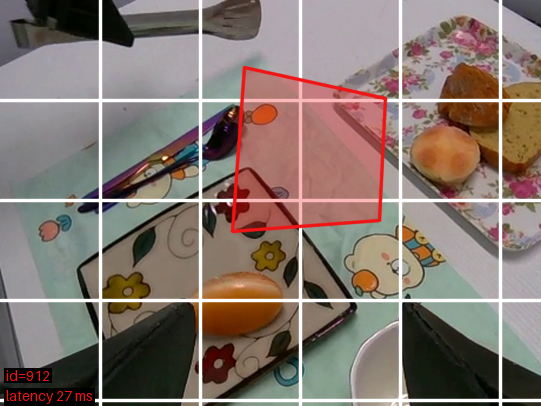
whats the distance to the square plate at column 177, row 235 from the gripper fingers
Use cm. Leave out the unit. 35.7
